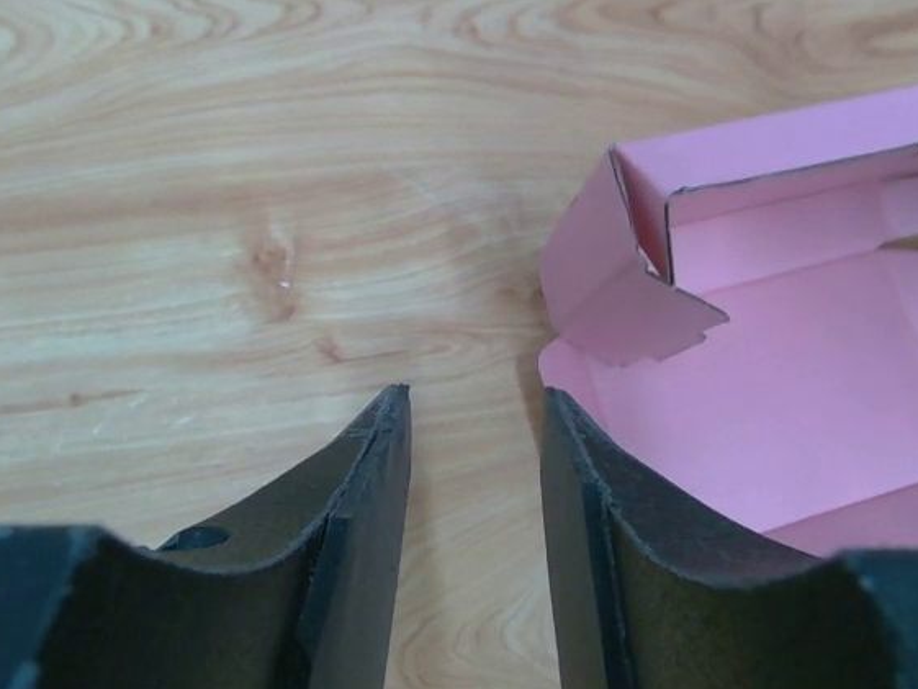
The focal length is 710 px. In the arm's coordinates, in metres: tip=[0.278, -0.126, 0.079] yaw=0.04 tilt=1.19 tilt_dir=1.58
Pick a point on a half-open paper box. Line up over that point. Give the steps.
Half-open paper box: at (773, 352)
Going straight down, the gripper lands at: (456, 444)
Offset right in the image ≈ 0.103 m
Offset up in the image ≈ 0.032 m
Image right, in the arm's axes = (cos(yaw), sin(yaw)) = (cos(0.04), sin(0.04)) = (0.999, 0.040)
Image up, in the arm's axes = (-sin(yaw), cos(yaw)) = (-0.040, 0.999)
Move = offset right × image right + offset up × image up = 0.103 × (0.999, 0.040) + 0.032 × (-0.040, 0.999) = (0.102, 0.036) m
Target = tip + move = (0.278, -0.126) + (0.102, 0.036) = (0.380, -0.090) m
Length of the move = √(0.102² + 0.036²) = 0.108 m
Lined up before moving (within 0.02 m)? 0.108 ≥ 0.02, so no
